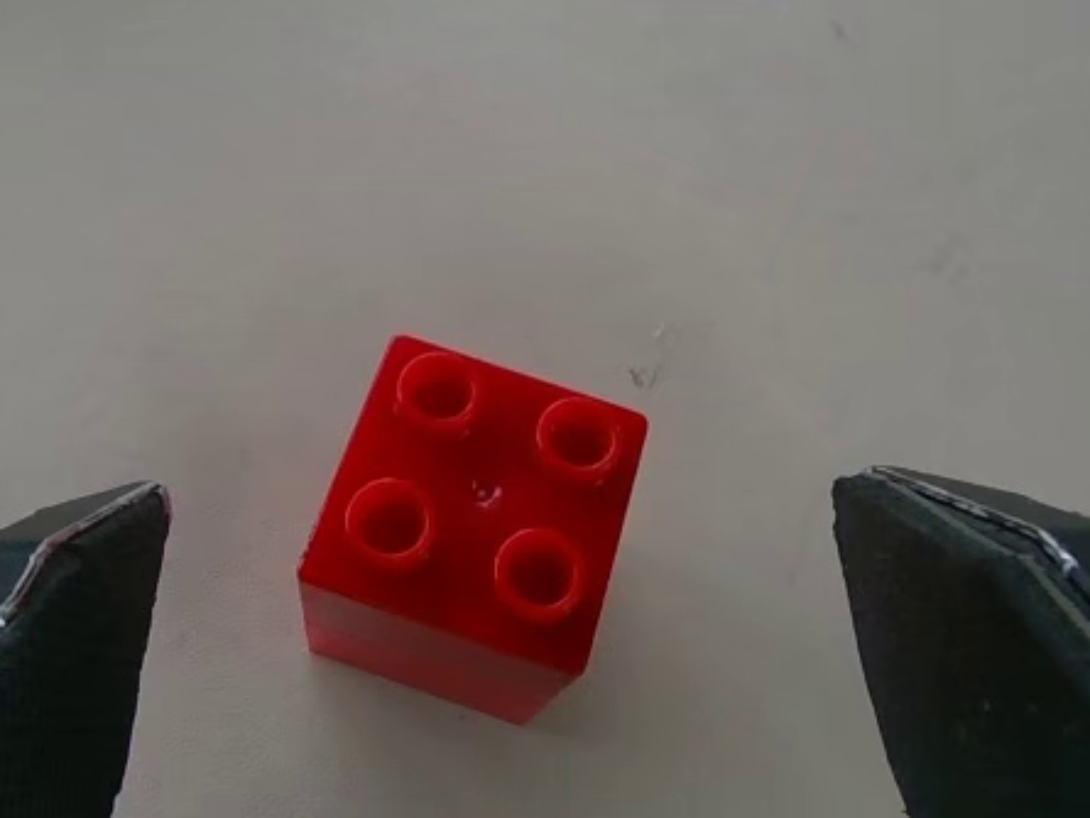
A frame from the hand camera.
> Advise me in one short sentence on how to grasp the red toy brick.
Line the fingers up with two opposite flat sides of the brick and squeeze gently.
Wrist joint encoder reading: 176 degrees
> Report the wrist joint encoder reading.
176 degrees
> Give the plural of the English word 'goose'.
Geese
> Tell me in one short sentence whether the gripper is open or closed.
The gripper is open.
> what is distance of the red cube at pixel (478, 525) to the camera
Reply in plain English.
The camera is 10.0 centimetres from the red cube at pixel (478, 525).
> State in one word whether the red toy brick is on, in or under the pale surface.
On
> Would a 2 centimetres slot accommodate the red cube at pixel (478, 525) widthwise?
No.
